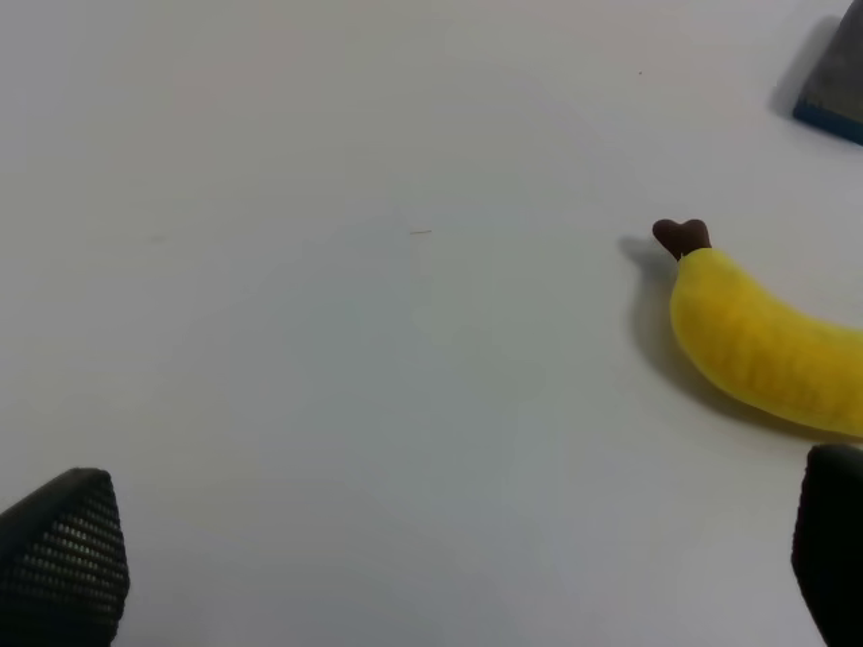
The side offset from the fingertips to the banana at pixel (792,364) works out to 159 mm right.
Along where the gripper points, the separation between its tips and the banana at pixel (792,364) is 232 mm.
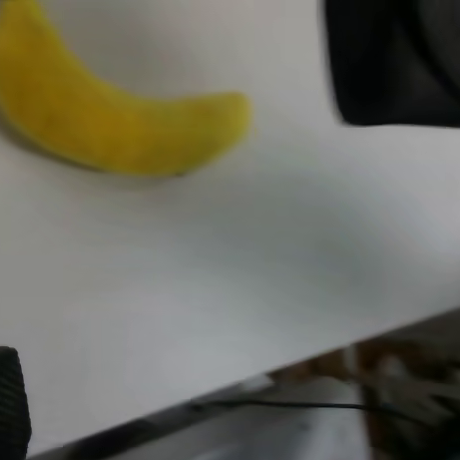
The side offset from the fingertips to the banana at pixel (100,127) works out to 89 mm left.
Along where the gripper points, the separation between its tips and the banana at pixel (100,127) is 242 mm.
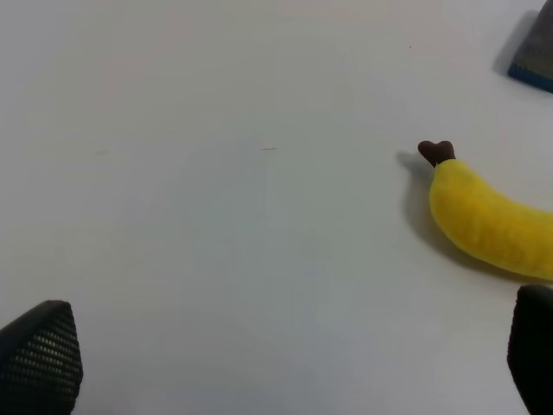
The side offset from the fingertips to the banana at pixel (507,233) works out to 159 mm right.
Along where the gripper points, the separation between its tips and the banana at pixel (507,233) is 232 mm.
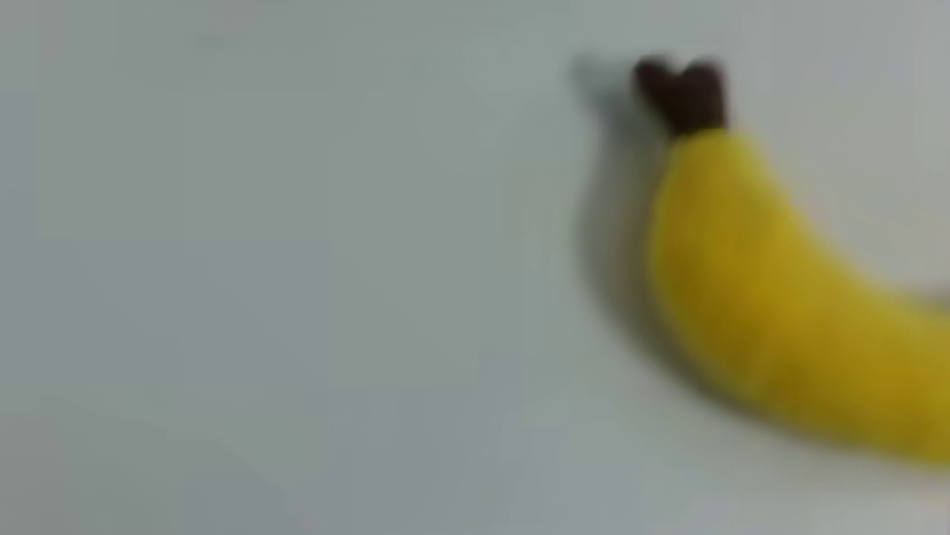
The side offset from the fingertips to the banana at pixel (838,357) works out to 136 mm right.
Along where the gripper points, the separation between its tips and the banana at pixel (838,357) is 234 mm.
